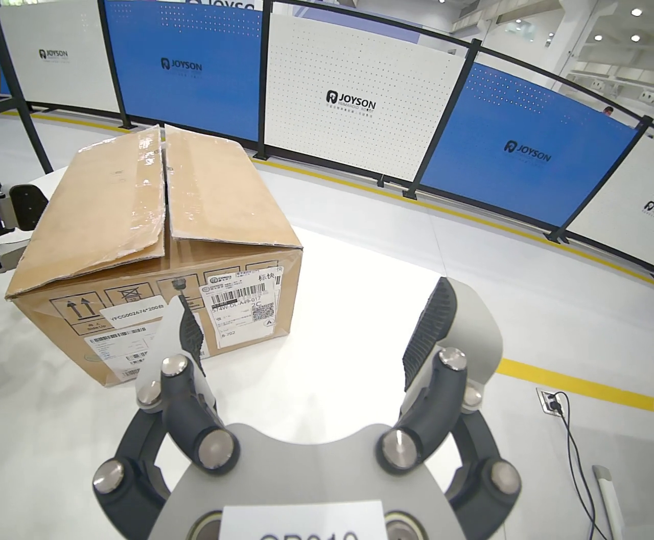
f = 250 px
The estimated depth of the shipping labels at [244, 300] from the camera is 0.9 feet.
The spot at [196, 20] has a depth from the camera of 5.5 feet.
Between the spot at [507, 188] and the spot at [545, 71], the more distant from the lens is the spot at [507, 188].
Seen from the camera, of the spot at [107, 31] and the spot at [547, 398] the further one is the spot at [107, 31].
